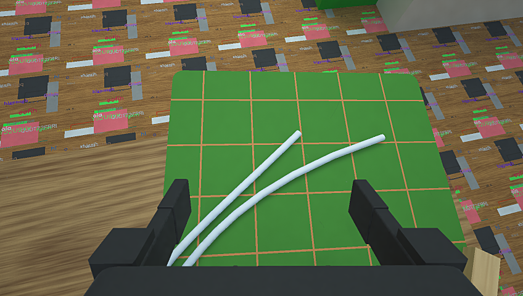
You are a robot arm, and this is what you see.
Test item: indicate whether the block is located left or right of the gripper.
right
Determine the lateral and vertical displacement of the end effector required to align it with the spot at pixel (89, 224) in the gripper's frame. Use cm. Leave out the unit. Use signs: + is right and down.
[-15.2, 4.6]
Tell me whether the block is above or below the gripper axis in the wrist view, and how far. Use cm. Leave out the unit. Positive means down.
8.3
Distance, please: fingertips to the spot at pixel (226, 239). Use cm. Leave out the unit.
7.7
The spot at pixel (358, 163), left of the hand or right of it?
right
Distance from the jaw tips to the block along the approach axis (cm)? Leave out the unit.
1.2
